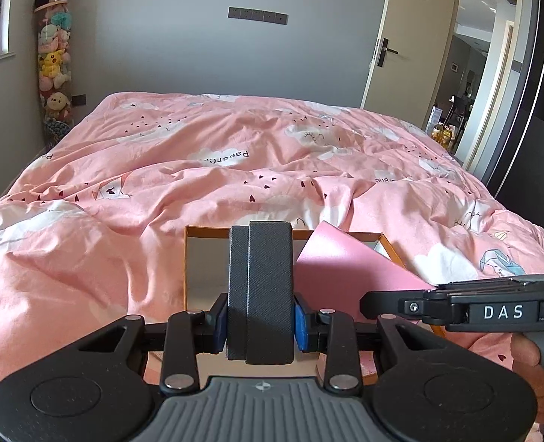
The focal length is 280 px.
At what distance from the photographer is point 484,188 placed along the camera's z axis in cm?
98.3

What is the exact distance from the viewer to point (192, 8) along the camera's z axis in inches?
59.51

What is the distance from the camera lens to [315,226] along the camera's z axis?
0.56 m

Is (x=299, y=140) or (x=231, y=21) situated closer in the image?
(x=299, y=140)

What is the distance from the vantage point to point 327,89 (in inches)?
82.48

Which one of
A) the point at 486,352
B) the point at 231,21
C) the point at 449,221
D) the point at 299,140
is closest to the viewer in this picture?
the point at 486,352

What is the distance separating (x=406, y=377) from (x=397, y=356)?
1.1cm

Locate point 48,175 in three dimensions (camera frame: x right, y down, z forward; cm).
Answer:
(-54.7, -12.0, 52.2)

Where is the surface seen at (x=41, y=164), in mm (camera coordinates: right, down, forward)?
(-587, -154, 529)

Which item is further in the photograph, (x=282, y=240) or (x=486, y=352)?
(x=486, y=352)

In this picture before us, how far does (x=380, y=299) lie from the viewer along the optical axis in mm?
160

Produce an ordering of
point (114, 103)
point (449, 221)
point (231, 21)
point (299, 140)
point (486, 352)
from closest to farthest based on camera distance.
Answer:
point (486, 352) < point (449, 221) < point (299, 140) < point (114, 103) < point (231, 21)

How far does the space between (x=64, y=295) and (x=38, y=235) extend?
113 mm

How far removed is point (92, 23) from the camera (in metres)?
1.33

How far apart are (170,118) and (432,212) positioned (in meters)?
0.89

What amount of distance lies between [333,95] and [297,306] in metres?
2.33

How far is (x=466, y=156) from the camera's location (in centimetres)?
274.6

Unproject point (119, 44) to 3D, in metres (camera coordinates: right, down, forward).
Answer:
(-1.086, -1.304, 1.520)

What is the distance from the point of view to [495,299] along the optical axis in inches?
3.63

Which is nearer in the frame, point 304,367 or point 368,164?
point 304,367

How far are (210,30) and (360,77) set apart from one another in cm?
125.1

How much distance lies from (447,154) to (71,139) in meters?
1.62

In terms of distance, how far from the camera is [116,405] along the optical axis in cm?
4.3
